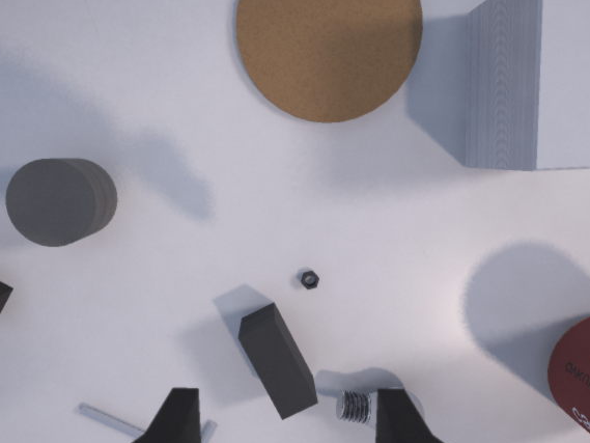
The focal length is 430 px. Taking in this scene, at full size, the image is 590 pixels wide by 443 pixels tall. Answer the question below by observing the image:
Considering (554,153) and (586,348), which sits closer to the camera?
(554,153)

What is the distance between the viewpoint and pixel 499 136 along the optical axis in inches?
8.62

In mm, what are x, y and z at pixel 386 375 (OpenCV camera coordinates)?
(57, 97, 277)

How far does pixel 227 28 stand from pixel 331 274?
6.09 inches

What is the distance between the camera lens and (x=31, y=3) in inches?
9.18

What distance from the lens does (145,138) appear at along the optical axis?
247 millimetres

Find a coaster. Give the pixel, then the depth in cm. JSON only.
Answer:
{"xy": [329, 36], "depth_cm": 24.1}

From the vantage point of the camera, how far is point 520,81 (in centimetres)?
19.9

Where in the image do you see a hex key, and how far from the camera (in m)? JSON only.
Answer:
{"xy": [137, 432], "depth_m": 0.270}

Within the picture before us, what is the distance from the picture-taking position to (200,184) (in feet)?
0.830

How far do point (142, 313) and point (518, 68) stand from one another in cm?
24.0

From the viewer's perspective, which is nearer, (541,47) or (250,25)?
(541,47)

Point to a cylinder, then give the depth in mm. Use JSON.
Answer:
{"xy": [60, 200], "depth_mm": 219}

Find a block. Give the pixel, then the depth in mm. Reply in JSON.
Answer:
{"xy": [277, 361], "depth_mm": 240}

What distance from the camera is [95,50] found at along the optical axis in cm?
23.9

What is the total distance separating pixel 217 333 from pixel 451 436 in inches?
6.52

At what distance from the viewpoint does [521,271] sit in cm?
27.1

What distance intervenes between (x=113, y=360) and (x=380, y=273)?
6.80 inches

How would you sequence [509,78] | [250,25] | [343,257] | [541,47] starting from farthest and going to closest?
[343,257], [250,25], [509,78], [541,47]

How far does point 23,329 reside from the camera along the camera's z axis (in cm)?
26.0

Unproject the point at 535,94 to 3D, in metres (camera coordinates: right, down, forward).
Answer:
(0.103, -0.054, 0.188)

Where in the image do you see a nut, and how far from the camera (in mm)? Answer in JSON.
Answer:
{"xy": [312, 284], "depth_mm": 262}
